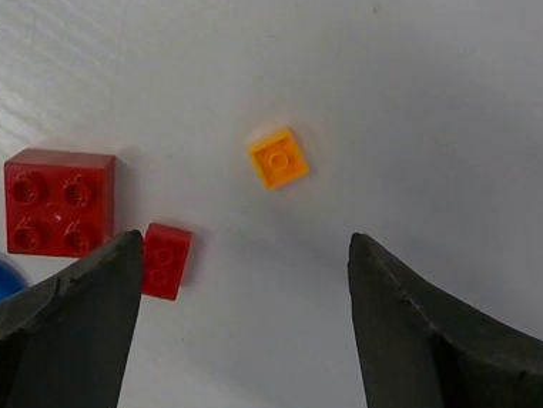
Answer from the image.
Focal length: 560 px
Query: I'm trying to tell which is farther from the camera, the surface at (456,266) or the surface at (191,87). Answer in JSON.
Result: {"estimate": "surface at (456,266)"}
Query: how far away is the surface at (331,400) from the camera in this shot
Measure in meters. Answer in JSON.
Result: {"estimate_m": 0.23}
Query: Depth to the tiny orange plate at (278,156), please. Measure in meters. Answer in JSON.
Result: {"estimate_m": 0.19}
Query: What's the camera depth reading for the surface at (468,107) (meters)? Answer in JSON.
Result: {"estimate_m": 0.20}
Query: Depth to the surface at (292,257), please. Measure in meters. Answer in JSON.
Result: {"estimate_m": 0.21}
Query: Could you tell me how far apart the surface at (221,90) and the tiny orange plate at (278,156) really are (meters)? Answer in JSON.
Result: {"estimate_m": 0.03}
